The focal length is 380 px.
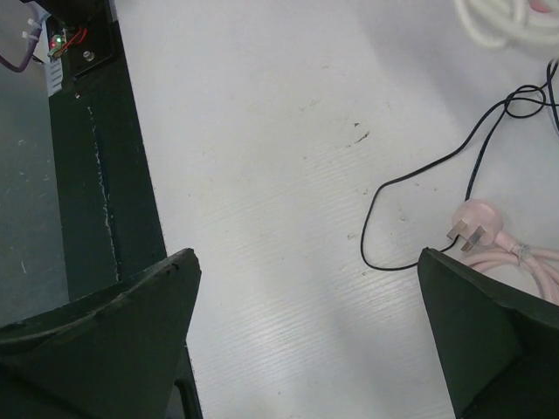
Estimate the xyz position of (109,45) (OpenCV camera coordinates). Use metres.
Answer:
(-0.222, -0.215, 0.516)

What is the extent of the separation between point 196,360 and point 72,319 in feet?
1.009

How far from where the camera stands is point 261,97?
0.416m

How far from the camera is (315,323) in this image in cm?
33.3

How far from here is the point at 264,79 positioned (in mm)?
421

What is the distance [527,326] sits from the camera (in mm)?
71

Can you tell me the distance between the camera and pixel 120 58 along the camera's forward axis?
1.675ft

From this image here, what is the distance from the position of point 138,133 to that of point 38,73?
0.729ft

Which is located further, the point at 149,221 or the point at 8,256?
the point at 8,256

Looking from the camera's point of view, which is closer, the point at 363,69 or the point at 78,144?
the point at 363,69

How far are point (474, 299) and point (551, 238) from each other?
25.1cm

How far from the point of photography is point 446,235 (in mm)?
289

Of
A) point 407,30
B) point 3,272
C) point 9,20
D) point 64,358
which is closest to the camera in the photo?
point 64,358

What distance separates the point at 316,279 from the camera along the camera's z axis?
343 millimetres

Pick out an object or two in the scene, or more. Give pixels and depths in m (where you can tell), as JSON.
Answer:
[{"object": "thin black cable", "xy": [428, 167]}, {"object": "pink plug", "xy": [471, 217], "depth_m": 0.282}]

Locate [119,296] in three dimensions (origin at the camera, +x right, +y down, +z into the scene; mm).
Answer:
(-40, 22, 99)

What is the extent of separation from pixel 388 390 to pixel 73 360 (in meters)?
0.284

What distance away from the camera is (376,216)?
0.338m
